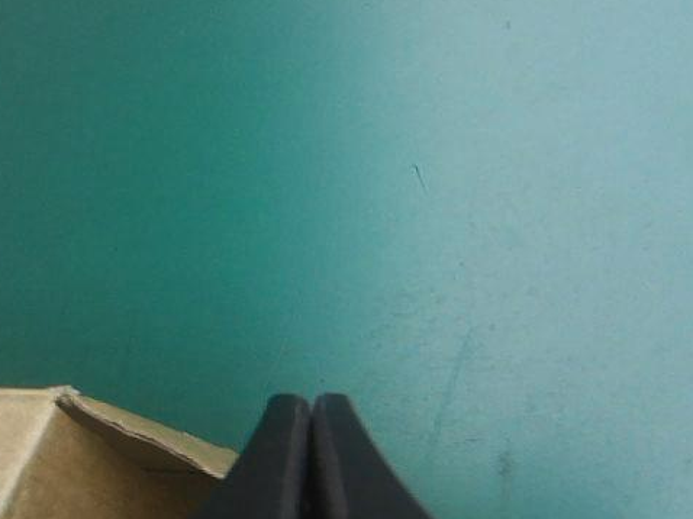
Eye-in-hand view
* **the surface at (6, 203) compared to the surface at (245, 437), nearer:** the surface at (245, 437)
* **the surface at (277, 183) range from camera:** 37.8 cm
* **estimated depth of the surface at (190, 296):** 37.0 cm
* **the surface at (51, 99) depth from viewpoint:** 43.8 cm
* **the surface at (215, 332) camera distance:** 36.0 cm
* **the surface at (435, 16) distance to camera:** 38.5 cm
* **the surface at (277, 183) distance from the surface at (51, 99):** 17.0 cm
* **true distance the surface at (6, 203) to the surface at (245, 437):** 21.3 cm
